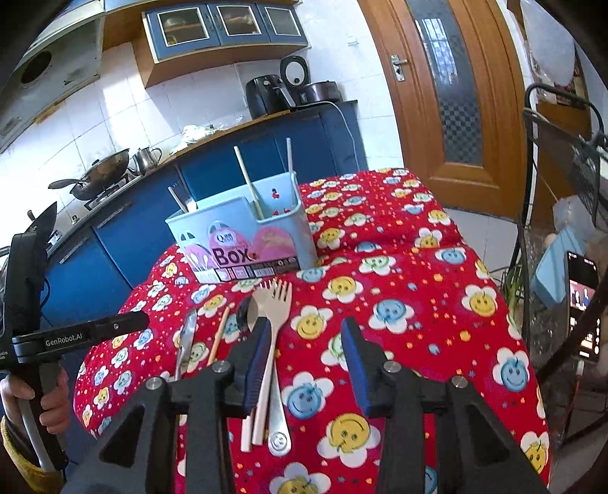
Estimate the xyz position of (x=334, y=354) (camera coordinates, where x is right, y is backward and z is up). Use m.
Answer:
(0.024, -0.178, -0.073)

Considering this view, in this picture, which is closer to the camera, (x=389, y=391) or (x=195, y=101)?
(x=389, y=391)

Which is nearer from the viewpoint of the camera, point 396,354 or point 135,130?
point 396,354

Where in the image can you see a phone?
[582, 304]

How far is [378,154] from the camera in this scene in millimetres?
1460

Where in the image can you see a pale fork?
[275, 308]

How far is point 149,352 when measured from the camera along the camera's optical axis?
0.784 feet

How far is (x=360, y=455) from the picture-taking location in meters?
0.107

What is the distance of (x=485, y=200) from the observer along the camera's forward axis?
3.579 feet

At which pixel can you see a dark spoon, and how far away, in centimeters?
(247,315), 22.6 centimeters

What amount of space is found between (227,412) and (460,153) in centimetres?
156.1

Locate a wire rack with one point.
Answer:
[594,184]

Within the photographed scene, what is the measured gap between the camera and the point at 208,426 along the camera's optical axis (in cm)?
4.9

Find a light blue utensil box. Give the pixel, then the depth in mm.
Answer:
(243, 235), 270 mm

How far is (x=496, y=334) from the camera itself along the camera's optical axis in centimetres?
13.4

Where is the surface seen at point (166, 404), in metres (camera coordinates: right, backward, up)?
(-0.046, -0.057, -0.047)

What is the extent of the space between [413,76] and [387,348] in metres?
1.488

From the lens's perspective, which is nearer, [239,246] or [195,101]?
[239,246]

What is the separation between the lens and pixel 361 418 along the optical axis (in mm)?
128

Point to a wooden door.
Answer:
(447,86)

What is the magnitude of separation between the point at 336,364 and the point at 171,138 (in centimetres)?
140.6

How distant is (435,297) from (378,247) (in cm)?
12.7

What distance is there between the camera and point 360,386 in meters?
0.077
